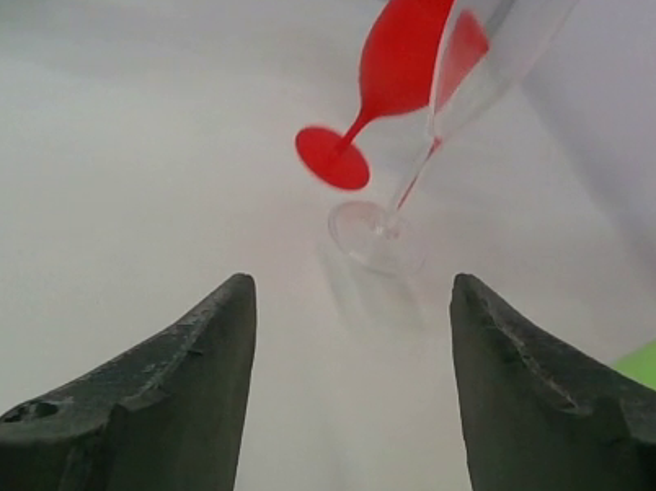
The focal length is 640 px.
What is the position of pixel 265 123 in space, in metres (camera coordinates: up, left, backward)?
(0.104, 0.053, -0.539)

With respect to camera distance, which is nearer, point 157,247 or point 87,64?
point 157,247

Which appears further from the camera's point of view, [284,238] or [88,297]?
[284,238]

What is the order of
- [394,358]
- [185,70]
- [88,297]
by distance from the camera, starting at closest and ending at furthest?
[88,297] → [394,358] → [185,70]

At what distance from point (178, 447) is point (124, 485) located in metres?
0.019

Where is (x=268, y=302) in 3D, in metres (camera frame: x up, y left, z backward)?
(-0.037, 0.039, -0.423)

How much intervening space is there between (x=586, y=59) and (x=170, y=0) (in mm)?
578

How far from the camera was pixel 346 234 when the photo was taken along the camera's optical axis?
506 millimetres

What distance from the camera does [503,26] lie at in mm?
300

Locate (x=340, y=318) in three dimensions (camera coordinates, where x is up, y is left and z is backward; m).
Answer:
(-0.051, -0.009, -0.447)

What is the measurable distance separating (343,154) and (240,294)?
445 millimetres

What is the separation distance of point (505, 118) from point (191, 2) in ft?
1.395

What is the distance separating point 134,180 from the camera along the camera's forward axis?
42.7 cm

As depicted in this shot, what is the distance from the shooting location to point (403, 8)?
0.437 meters

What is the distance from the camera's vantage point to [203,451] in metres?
0.097

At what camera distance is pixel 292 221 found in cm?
48.4

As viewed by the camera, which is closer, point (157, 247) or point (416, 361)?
point (157, 247)

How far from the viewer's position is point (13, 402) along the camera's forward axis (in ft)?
1.009

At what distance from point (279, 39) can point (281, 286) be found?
0.310m

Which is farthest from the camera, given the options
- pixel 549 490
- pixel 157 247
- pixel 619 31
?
pixel 619 31

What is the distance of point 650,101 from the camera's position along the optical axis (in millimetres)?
782

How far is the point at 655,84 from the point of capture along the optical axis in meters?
0.776

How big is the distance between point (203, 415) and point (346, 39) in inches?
26.46
